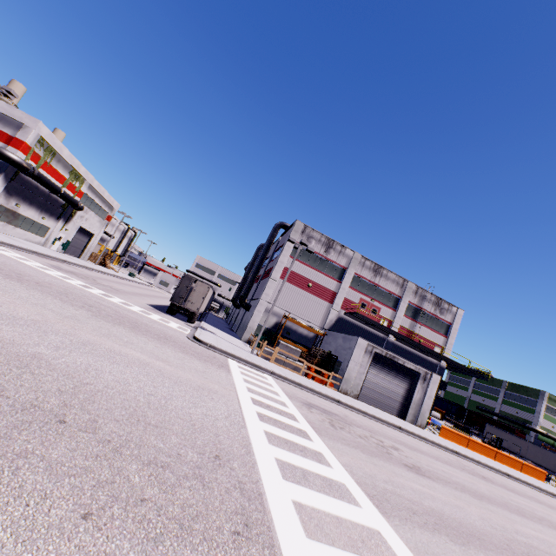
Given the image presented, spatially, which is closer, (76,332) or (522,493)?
(76,332)

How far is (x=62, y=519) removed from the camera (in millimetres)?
2727

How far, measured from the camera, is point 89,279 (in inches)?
963

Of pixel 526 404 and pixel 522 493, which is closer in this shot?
pixel 522 493

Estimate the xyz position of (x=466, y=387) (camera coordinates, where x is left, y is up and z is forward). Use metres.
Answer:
(-51.71, -29.98, 76.44)

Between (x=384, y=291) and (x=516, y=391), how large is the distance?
57981 millimetres

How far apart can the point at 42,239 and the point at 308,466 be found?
41.5 m

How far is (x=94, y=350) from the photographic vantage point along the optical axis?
7.69 meters

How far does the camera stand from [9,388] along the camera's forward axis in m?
4.36

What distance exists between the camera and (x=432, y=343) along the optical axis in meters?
34.9

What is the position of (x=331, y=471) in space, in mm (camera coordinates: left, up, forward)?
(-1327, -4802, 6906)

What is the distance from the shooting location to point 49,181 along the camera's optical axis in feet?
95.3

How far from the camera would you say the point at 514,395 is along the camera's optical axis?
6488 cm

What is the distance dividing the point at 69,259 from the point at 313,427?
34.9 m

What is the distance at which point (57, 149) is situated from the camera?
96.8ft

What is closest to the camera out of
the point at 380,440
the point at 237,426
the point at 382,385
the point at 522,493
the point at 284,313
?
the point at 237,426

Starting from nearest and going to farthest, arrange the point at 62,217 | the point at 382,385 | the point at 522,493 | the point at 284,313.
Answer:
the point at 522,493
the point at 382,385
the point at 284,313
the point at 62,217

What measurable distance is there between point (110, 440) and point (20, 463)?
1.21 metres

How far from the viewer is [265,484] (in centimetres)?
498

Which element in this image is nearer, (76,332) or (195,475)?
(195,475)

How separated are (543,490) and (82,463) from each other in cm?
3228

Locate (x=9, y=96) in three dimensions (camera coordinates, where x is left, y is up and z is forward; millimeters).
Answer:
(19797, 13337, 20469)

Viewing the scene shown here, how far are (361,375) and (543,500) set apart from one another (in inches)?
502
